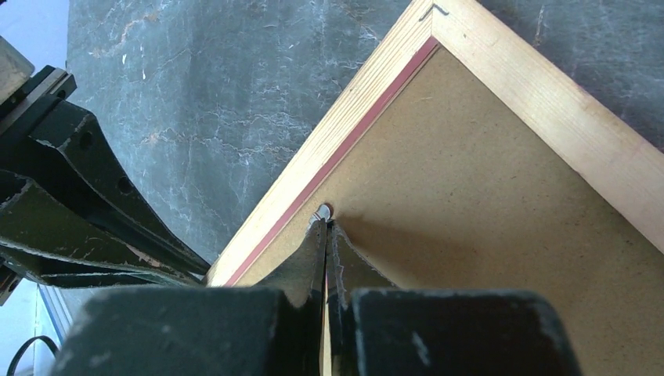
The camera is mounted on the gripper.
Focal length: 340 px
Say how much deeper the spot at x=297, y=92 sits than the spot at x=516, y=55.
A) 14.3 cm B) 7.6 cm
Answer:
B
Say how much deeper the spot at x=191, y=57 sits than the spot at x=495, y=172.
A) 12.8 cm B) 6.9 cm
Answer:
A
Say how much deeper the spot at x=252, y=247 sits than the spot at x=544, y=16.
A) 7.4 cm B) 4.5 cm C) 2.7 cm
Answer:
A
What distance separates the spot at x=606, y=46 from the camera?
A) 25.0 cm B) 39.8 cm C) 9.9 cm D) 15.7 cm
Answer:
C
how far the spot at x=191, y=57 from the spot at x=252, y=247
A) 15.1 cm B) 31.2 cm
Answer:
A
